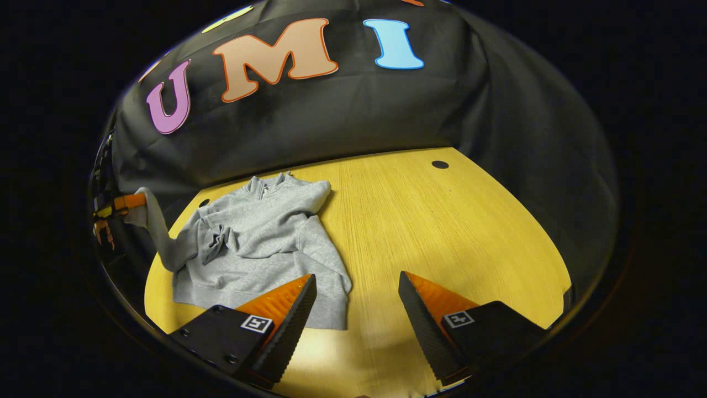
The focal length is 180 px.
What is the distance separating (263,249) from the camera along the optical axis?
292 millimetres

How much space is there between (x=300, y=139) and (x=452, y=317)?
603 millimetres

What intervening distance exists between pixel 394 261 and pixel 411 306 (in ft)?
0.568

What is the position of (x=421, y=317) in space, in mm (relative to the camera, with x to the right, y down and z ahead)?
(40, 77, 80)

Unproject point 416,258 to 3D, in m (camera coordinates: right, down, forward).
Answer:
(0.102, 0.103, 0.270)

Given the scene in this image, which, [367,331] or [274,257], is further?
[274,257]

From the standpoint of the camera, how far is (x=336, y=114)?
0.492 metres

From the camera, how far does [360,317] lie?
0.661ft

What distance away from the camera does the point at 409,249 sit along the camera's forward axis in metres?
0.287

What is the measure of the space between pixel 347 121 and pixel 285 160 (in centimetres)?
26.1

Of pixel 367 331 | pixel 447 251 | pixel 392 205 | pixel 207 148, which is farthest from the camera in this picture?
pixel 207 148

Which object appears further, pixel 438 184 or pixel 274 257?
pixel 438 184

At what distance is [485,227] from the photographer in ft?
0.953

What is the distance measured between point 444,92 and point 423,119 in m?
0.151

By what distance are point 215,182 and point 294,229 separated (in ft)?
1.880

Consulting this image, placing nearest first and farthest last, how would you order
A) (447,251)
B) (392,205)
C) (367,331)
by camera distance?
(367,331) < (447,251) < (392,205)

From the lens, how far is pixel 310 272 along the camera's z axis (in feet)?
0.850

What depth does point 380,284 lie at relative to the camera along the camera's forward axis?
0.242 meters

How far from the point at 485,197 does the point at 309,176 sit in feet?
1.686

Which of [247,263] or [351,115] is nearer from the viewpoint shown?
[247,263]

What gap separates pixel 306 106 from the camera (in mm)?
464

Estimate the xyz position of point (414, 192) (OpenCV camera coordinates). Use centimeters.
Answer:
(14.5, -3.0, 41.1)

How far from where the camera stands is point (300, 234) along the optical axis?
11.33 inches
